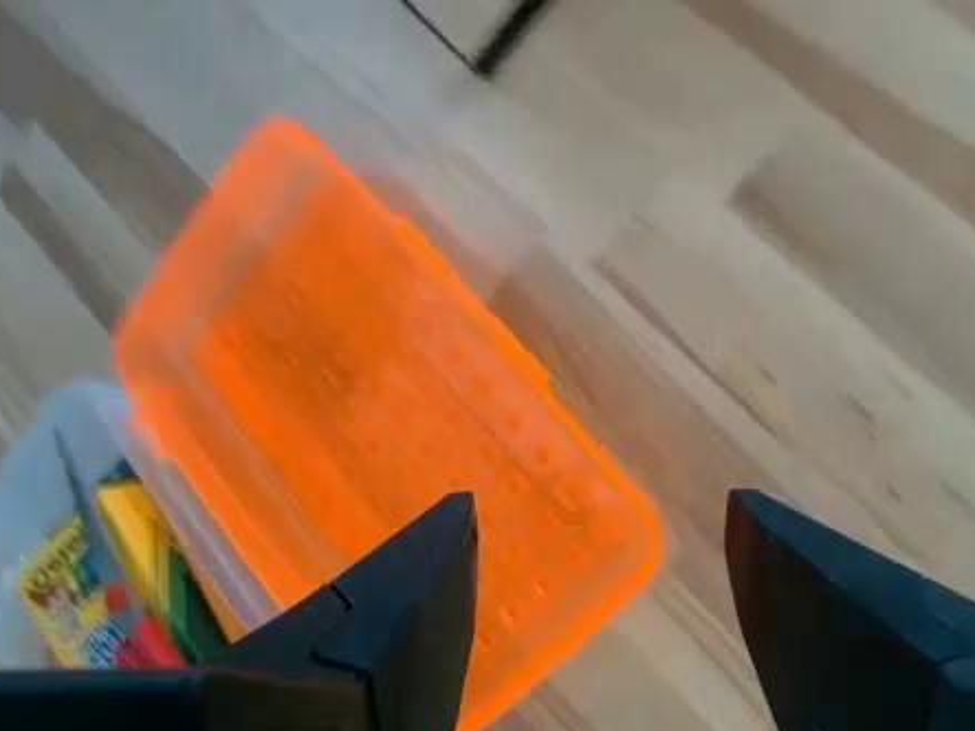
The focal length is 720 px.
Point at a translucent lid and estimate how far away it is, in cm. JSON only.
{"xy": [342, 395], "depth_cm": 28.7}
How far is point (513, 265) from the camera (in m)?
0.27
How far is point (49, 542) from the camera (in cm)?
30.6
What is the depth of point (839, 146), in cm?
23.2
